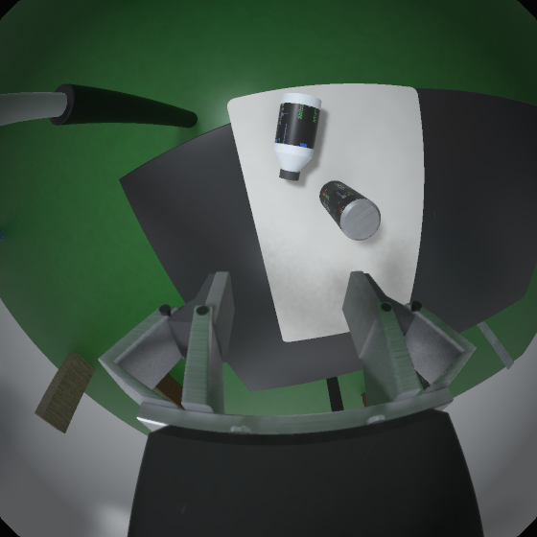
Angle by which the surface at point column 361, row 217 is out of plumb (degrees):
90
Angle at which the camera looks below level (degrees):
59
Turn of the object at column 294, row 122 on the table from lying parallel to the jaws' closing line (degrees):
82
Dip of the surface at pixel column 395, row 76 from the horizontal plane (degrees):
0
